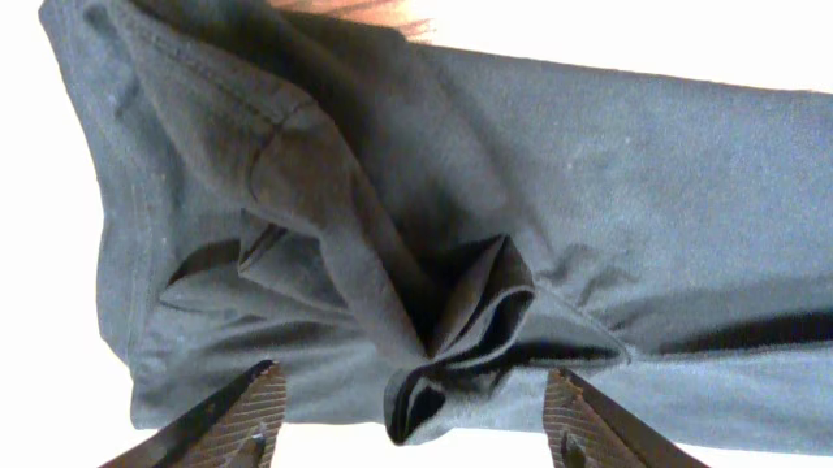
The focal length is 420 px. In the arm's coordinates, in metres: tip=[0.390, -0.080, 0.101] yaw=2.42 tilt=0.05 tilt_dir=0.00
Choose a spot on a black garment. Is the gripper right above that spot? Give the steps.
Black garment: pixel (430, 221)
Where the gripper would land: (424, 208)
Gap right in the image ≈ 0.002 m
Gap up in the image ≈ -0.006 m
Image right, in the arm's axes = (cos(yaw), sin(yaw)) = (cos(2.42), sin(2.42)) = (-0.751, 0.661)
Image up, in the arm's axes = (-sin(yaw), cos(yaw)) = (-0.661, -0.751)
Move = gap right * image right + gap up * image up = 0.002 * (-0.751, 0.661) + (-0.006) * (-0.661, -0.751) = (0.002, 0.006) m
Goal = tip + move = (0.390, -0.080) + (0.002, 0.006) = (0.392, -0.074) m
Distance to move = sqrt(0.002^2 + 0.006^2) = 0.006 m
Lined up (within 0.02 m)? 0.006 < 0.02, so yes
